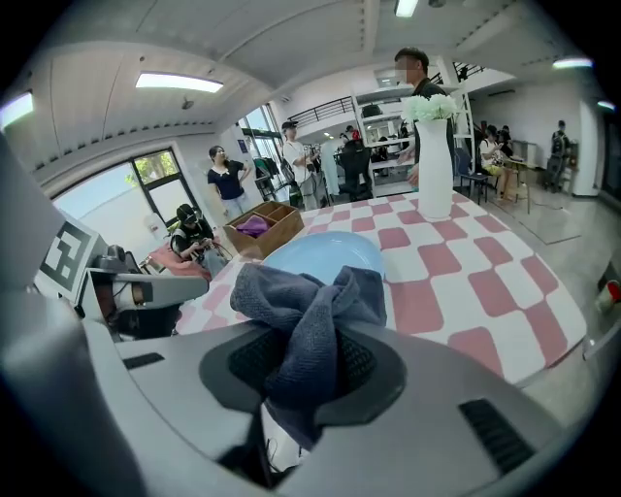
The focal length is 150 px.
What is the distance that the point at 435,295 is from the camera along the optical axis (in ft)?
0.544

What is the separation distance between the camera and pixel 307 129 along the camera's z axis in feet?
18.463

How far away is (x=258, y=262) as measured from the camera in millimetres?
408

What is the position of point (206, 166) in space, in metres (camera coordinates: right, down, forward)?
(-2.013, -1.567, 2.397)

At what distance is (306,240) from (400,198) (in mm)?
399

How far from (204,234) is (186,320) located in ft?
5.044

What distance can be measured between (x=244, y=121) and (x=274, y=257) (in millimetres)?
5983

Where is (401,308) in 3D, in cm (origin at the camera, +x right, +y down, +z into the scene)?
(13.1, 8.8, 17.5)

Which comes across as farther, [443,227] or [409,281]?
[443,227]

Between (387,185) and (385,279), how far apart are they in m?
2.888

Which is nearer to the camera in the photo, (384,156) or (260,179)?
(384,156)

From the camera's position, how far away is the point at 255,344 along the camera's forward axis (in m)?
0.068

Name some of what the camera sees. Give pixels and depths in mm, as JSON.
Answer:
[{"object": "bunched dark blue cloth", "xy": [308, 307], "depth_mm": 95}, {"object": "round light-blue plate", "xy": [324, 256], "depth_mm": 322}]

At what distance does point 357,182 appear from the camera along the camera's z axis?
2109 mm

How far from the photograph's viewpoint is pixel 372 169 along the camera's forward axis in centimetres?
220.5

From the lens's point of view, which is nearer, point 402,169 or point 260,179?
point 402,169

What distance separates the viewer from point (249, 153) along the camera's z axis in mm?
3995

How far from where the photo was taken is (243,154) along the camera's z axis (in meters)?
3.741
